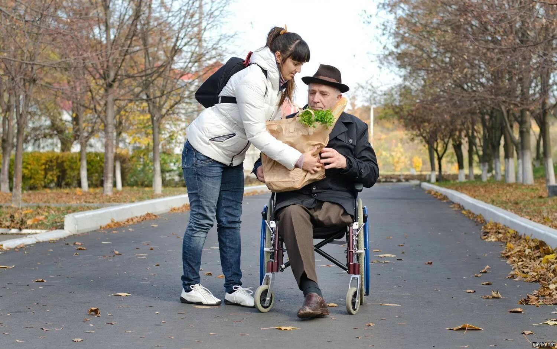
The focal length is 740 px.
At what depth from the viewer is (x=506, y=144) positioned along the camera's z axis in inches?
1323

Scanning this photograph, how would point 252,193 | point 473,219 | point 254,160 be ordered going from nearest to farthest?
point 473,219 < point 252,193 < point 254,160

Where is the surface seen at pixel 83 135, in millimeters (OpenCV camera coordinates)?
(-7190, -1439, 27453)

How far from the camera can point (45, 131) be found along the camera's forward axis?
1500 inches

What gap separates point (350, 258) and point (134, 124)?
2704 cm

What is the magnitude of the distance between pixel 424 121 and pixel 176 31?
2252 cm

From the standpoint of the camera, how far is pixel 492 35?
57.9 feet

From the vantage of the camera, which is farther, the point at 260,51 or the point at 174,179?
the point at 174,179

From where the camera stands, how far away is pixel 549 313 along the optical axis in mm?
5281

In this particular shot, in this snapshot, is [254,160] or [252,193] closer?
[252,193]

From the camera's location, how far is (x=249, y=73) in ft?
17.0

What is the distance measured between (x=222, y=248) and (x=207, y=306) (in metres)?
0.46

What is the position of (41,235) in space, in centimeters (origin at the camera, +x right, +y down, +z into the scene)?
(-340, 87, 1066)

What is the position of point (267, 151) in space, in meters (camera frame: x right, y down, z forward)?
(-0.08, -0.16, 5.21)

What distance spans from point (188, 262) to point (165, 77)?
1698 cm

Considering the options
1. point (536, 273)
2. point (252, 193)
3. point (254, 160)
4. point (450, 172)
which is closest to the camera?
point (536, 273)

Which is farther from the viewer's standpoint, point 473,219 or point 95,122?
point 95,122

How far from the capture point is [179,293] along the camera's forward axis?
20.4ft

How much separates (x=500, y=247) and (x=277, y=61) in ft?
18.8

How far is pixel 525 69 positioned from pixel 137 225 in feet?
34.5

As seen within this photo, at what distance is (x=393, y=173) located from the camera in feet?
234

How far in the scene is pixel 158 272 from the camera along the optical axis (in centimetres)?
751

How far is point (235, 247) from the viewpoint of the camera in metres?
5.80
